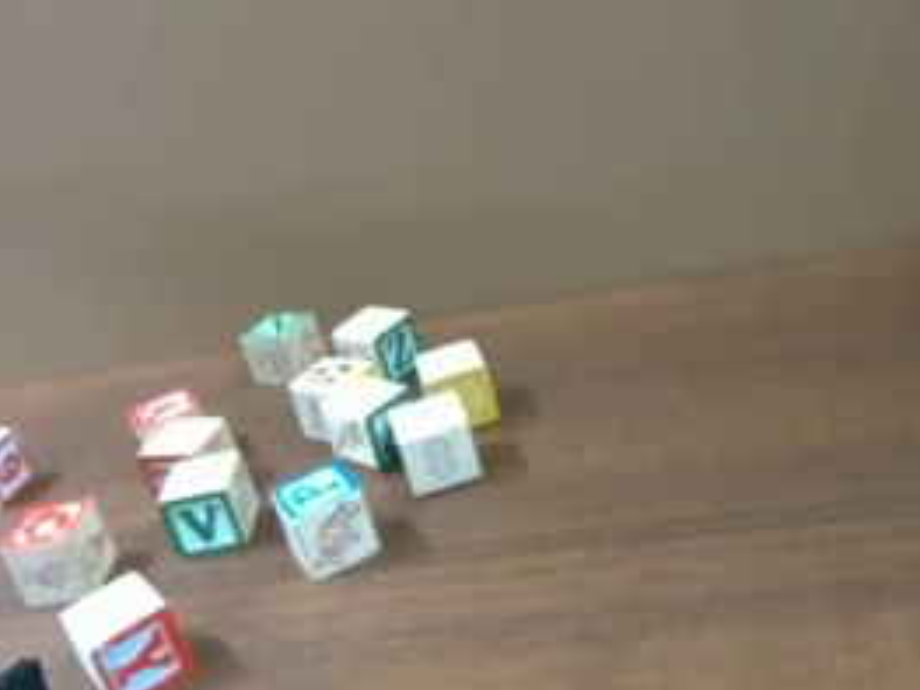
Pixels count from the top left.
Prompt: If I drag the pale wooden cube at (320,506) straight away from the red-faced cube at (117,621), which way does it move in the image, right or left?
a. left b. right
Response: b

Prompt: If the picture were flipped upside down, would the pale wooden cube at (320,506) be below the red-faced cube at (117,621)?
a. no b. yes
Response: b

Prompt: When passing the red-faced cube at (117,621) over to the pale wooden cube at (320,506), does the object travel leftward in the photo?
a. no b. yes
Response: a

Prompt: Once the picture is rotated 180 degrees, which would have the larger top-origin y pixel value, the red-faced cube at (117,621) or the pale wooden cube at (320,506)?
a. the pale wooden cube b. the red-faced cube
Response: a

